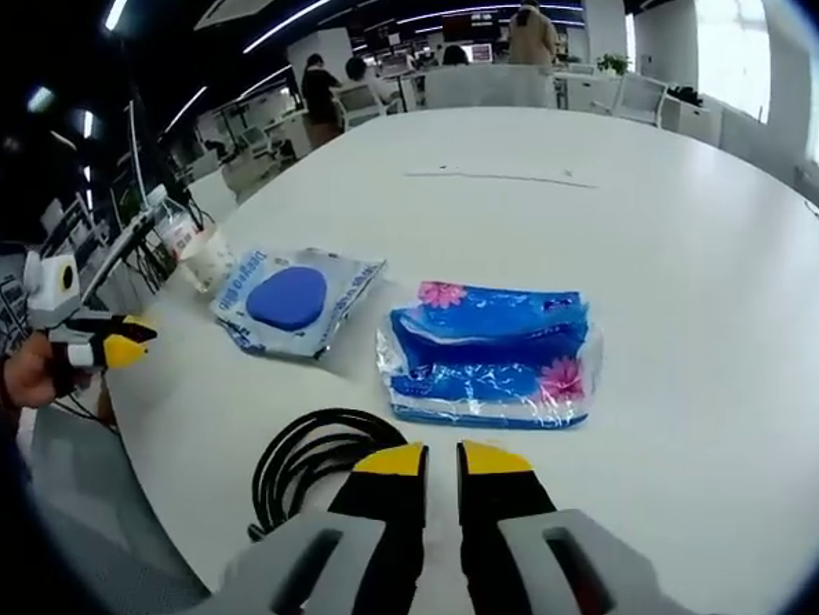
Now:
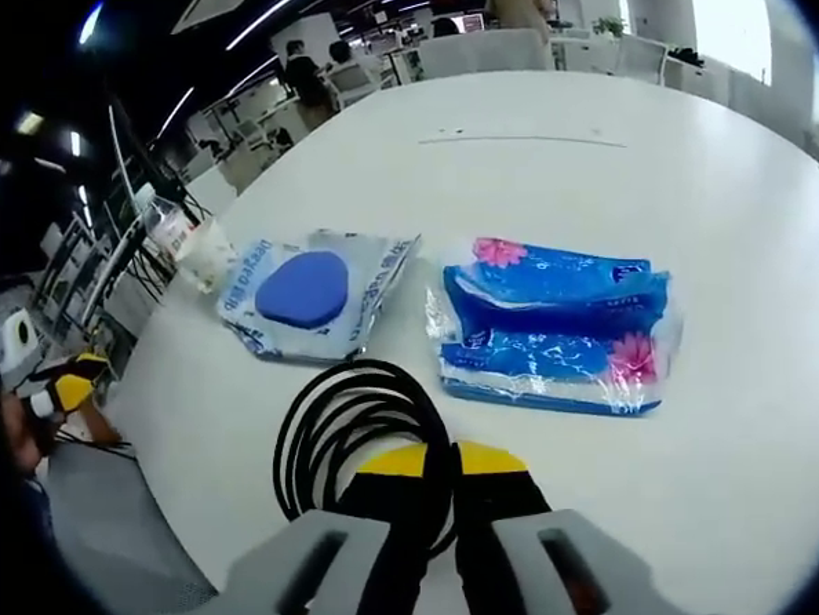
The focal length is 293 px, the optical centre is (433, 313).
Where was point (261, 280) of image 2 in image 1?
[253, 286]
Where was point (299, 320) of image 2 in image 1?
[281, 323]
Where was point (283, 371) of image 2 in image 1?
[265, 365]
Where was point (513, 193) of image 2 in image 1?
[474, 229]
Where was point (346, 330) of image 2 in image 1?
[318, 333]
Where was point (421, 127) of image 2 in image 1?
[409, 160]
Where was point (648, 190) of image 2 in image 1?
[602, 229]
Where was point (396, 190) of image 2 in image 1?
[376, 220]
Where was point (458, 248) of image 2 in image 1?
[418, 275]
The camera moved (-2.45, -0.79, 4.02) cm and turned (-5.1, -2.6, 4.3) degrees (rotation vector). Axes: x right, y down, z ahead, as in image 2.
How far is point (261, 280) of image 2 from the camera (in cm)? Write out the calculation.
In image 1: (253, 286)
Lens distortion: too large to triangulate
Depth by eye ≈ 25.8 cm
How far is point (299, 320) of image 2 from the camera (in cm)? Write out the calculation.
In image 1: (281, 323)
Lens distortion: too large to triangulate
Depth by eye ≈ 20.8 cm
